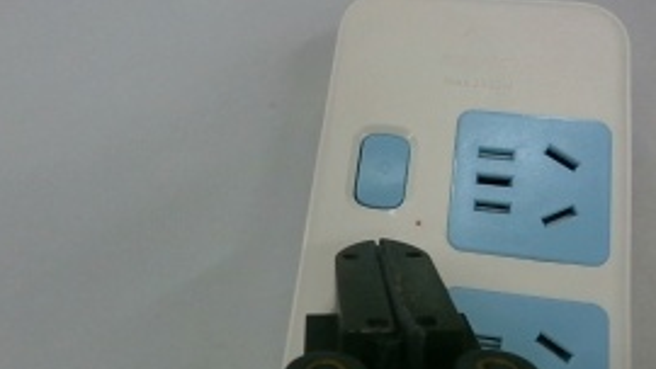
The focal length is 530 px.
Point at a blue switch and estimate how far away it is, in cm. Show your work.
Pixel: (382, 163)
Edge pixels: (377, 208), (387, 133)
Apparent size = √((387 - 377)² + (208 - 133)²) = 76 px
True size ≈ 1.8 cm
Depth = focal length × true size / apparent size = 530 × 1.8 / 76 = 12.6 cm
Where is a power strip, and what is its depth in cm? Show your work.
Pixel: (477, 161)
Edge pixels: (313, 180), (627, 231)
Apparent size = √((627 - 313)² + (231 - 180)²) = 318 px
True size ≈ 6.9 cm
Depth = focal length × true size / apparent size = 530 × 6.9 / 318 = 11.5 cm
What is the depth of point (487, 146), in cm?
11.9
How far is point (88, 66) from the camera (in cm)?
16.8
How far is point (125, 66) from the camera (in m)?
0.167
